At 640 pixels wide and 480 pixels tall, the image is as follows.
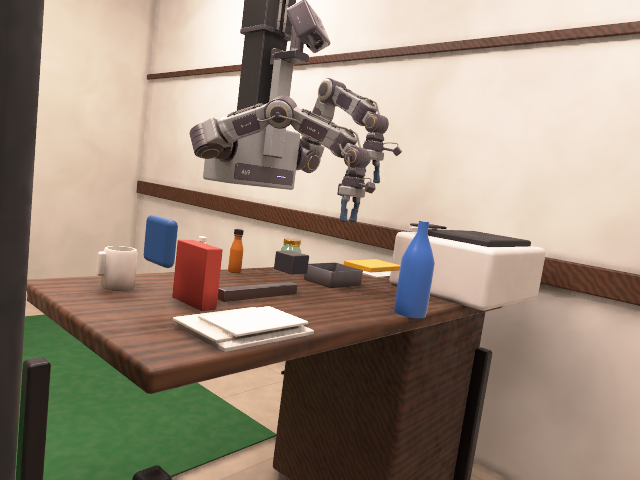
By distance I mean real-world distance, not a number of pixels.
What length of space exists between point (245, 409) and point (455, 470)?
938 millimetres

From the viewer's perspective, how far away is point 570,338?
176.3 centimetres

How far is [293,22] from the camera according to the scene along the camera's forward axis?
1.494 m

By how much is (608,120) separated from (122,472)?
2.025 m

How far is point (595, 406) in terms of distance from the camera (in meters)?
1.708

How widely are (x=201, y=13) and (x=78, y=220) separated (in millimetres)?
1723

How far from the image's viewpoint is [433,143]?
2138 mm

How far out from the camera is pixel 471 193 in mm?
2019

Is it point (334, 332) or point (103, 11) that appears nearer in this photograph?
point (334, 332)

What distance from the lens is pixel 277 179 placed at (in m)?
1.733

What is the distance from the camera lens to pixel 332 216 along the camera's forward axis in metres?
2.530

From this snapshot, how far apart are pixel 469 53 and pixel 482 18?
0.139m

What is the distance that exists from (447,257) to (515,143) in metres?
0.712

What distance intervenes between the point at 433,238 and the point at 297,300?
51.0 centimetres

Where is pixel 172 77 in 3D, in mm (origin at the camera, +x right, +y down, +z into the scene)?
(-1070, -1178, 3559)

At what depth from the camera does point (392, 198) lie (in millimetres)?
2281

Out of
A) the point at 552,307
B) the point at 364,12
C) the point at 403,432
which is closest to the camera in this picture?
the point at 403,432

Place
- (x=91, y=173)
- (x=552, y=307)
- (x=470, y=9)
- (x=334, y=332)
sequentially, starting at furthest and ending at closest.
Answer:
(x=91, y=173), (x=470, y=9), (x=552, y=307), (x=334, y=332)

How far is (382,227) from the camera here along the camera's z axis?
2.289 m

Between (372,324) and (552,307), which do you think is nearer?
(372,324)

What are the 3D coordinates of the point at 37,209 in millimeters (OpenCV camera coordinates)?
(-1957, -211, 3400)

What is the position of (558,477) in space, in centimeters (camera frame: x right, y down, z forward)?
(86.9, 86.5, 178.9)

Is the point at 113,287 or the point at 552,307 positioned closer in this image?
the point at 113,287
